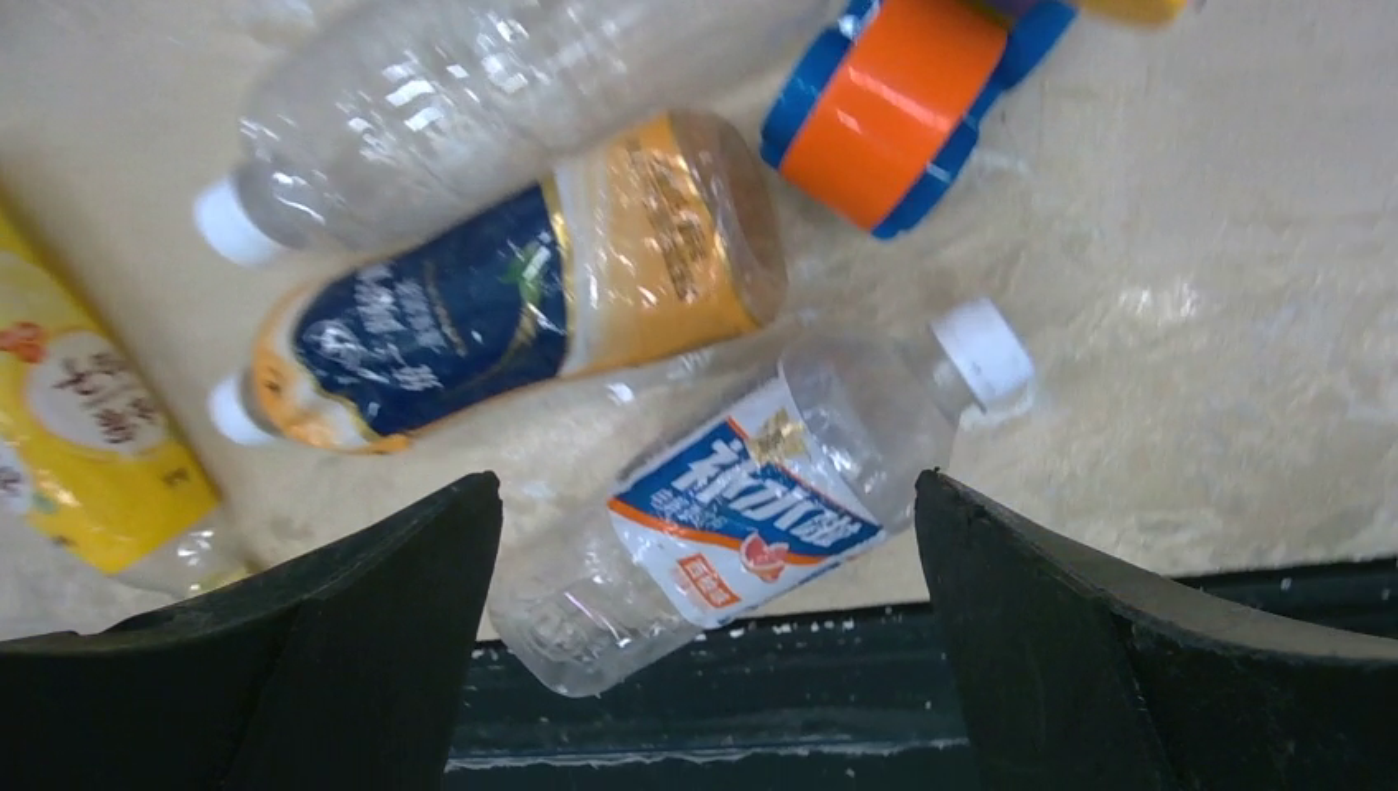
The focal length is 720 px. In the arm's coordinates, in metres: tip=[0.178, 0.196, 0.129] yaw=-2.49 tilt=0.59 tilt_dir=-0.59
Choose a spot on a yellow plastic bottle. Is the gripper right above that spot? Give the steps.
Yellow plastic bottle: at (104, 482)
Where the gripper would land: (750, 443)
Offset right in the picture ≈ -0.263 m
Offset up in the picture ≈ -0.037 m
Picture right, in the arm's axes = (cos(yaw), sin(yaw)) = (cos(-2.49), sin(-2.49)) = (-0.795, -0.606)
Picture up, in the arm's axes = (-sin(yaw), cos(yaw)) = (0.606, -0.795)
Move = offset right * picture right + offset up * picture up = -0.263 * (-0.795, -0.606) + (-0.037) * (0.606, -0.795) = (0.187, 0.189) m
Target = tip + move = (0.178, 0.196) + (0.187, 0.189) = (0.365, 0.385) m
Distance to move = sqrt(0.187^2 + 0.189^2) = 0.266 m
Lined up (within 0.02 m)? 0.266 >= 0.02, so no
